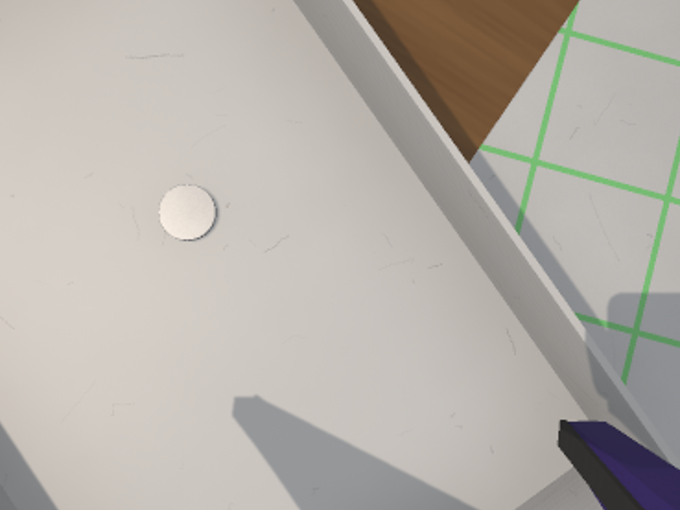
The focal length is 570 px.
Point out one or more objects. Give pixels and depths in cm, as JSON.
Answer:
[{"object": "coin", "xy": [187, 212], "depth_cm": 18.4}, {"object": "tray", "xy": [120, 370], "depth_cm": 18.0}]

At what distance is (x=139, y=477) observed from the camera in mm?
177

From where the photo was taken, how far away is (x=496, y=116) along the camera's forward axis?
0.649 ft

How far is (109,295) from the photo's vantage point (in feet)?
0.599

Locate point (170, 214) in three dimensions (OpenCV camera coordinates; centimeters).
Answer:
(-5.5, -1.3, 18.4)

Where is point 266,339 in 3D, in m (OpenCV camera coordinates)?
(-0.024, 0.028, 0.184)

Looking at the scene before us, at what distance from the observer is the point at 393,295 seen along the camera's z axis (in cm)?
18.7

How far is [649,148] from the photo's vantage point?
0.200m

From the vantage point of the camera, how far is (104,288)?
183 mm

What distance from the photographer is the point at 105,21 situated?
0.628ft

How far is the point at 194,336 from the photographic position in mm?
183
